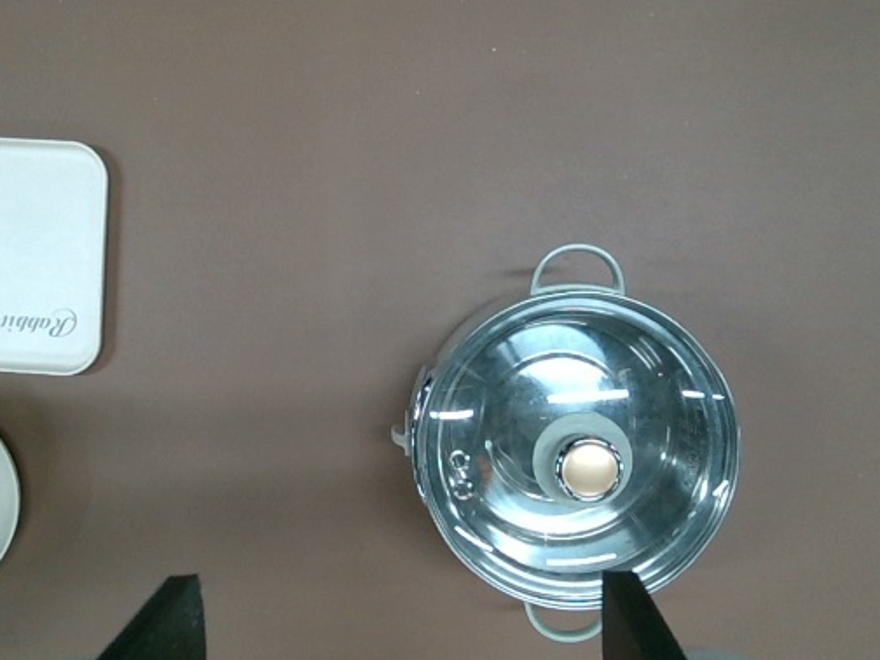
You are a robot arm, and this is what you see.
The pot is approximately twenty-five centimetres in width.
